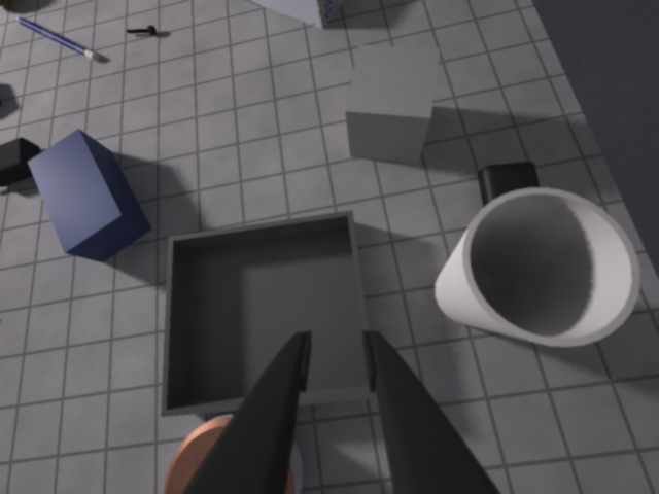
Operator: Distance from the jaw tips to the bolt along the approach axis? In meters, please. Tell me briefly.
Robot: Something like 0.284 meters.
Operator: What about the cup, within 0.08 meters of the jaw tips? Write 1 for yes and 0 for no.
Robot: 0
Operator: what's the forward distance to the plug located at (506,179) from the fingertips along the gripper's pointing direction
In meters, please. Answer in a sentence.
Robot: That'd be 0.135 meters.
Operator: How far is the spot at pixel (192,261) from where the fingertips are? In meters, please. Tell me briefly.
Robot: 0.192 meters, roughly.
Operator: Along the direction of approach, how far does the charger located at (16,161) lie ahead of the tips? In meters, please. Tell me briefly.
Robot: Something like 0.199 meters.
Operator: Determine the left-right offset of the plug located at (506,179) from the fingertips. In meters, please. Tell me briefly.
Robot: 0.129 meters right.
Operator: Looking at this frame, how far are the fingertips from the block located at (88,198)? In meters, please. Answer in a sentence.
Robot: I estimate 0.257 meters.
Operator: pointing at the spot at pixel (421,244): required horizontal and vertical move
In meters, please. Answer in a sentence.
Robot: Move 0.069 meters right and 0.000 meters up to align with the spot at pixel (421,244).
